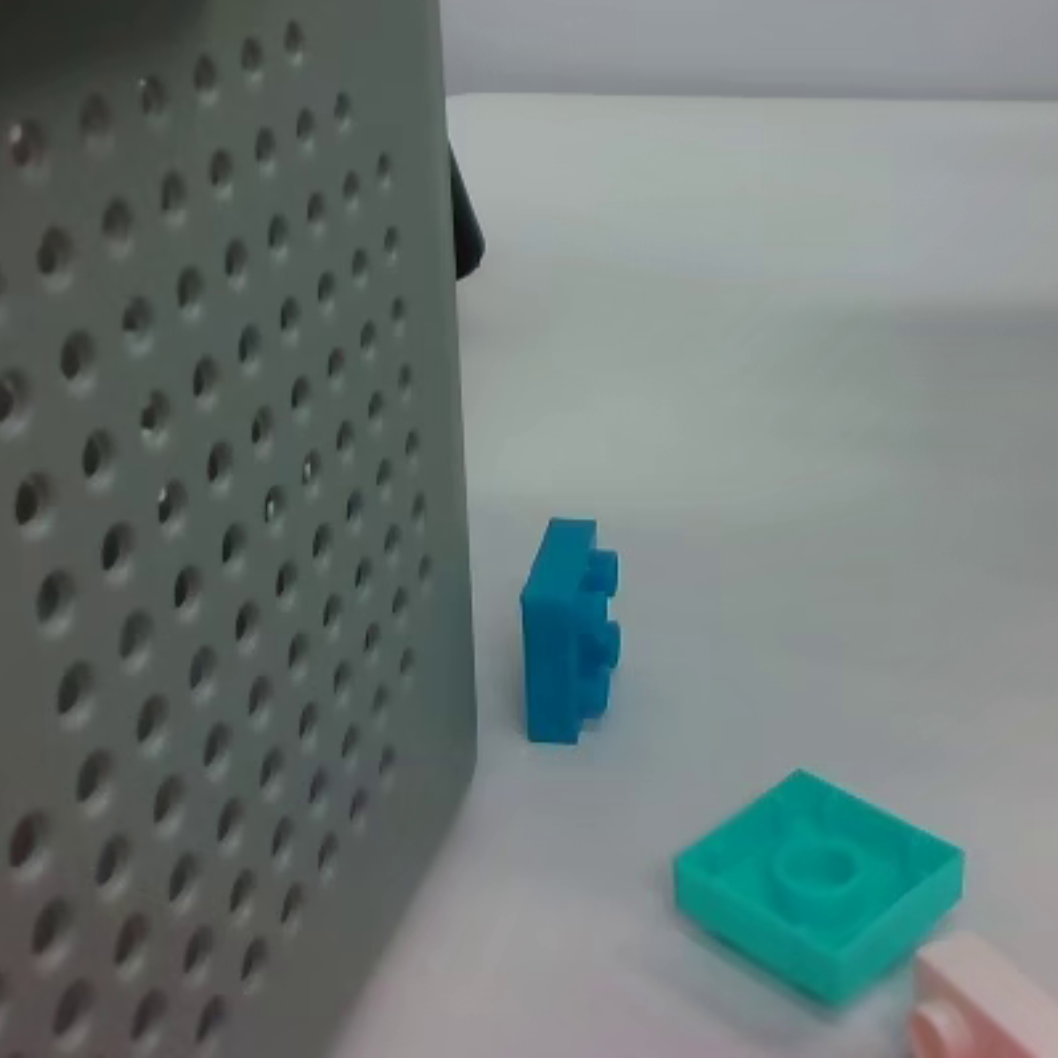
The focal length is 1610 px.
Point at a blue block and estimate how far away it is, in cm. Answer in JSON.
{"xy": [571, 635], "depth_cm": 29.2}
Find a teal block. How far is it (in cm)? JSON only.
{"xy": [818, 879], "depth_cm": 24.5}
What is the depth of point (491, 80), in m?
0.84
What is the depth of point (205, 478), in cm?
17.7
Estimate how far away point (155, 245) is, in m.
0.16
